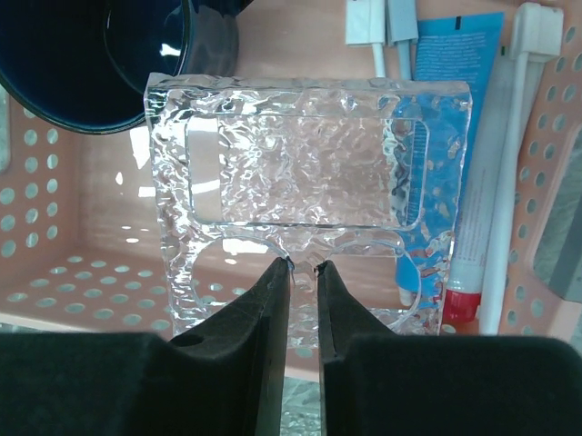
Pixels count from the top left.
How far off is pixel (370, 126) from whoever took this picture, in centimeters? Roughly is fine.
It's about 12 cm away.
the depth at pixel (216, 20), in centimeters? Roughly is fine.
Somewhere near 18 cm.
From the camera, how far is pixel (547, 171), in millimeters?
Maybe 190 mm.
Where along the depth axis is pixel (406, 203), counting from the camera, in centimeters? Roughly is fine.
It's about 13 cm away.
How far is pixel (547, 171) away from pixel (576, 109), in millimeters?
About 32 mm.
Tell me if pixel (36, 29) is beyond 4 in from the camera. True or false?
true
